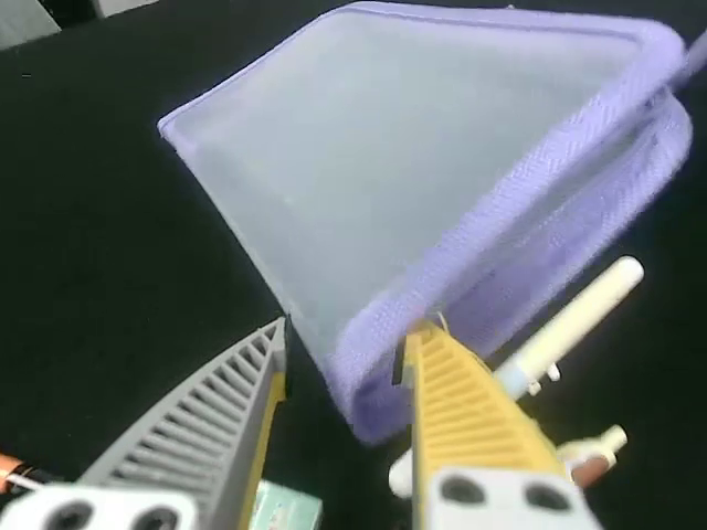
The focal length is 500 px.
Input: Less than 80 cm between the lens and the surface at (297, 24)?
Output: Yes
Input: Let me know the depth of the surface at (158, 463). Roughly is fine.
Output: 8 cm
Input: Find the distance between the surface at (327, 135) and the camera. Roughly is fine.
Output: 29 cm
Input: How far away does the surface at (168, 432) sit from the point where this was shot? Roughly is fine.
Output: 9 cm
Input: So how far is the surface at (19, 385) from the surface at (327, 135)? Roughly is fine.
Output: 19 cm
